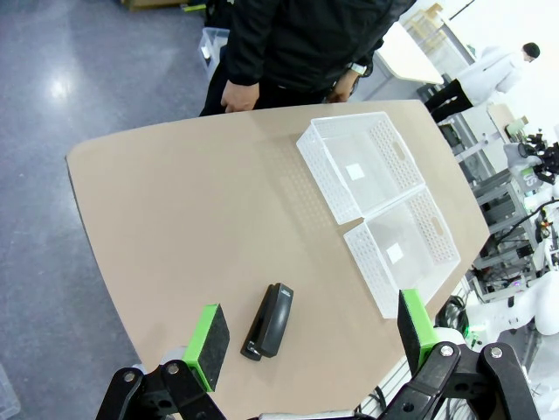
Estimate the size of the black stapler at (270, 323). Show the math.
Real size ~ 12.0 cm
Edge pixels: (255, 360), (286, 286)
Size in pixels = sqrt((286 - 255)**2 + (360 - 286)**2) = 80 px
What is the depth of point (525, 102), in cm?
249.1
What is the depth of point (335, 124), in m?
0.654
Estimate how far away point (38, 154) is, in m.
1.125
